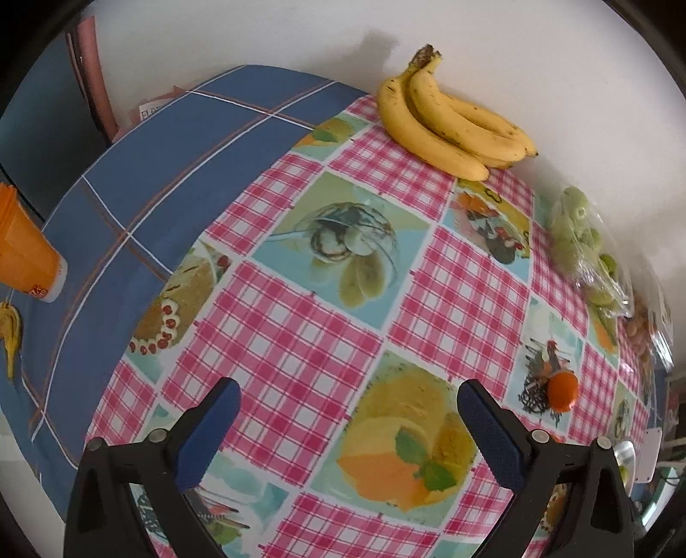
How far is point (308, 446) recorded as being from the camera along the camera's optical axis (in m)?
0.15

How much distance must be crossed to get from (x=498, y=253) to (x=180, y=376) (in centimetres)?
30.3

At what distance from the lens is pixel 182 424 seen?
2.62 inches

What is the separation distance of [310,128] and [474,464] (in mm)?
377

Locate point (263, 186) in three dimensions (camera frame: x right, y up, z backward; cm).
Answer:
(-7.8, 10.6, -21.7)

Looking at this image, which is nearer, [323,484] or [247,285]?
[323,484]

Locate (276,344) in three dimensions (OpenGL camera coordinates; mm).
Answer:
(-49, -30, -175)

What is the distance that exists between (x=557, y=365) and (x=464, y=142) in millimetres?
261

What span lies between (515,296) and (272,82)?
1.476 ft

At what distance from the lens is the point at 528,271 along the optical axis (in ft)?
0.78

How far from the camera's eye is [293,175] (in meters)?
0.23

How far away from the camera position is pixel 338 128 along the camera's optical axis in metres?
0.26

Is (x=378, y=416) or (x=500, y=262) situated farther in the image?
(x=500, y=262)

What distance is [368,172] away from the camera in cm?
24.2

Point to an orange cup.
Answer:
[23,251]

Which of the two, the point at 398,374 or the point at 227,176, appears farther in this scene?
the point at 227,176

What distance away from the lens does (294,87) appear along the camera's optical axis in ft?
0.97

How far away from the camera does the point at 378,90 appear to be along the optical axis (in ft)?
0.79
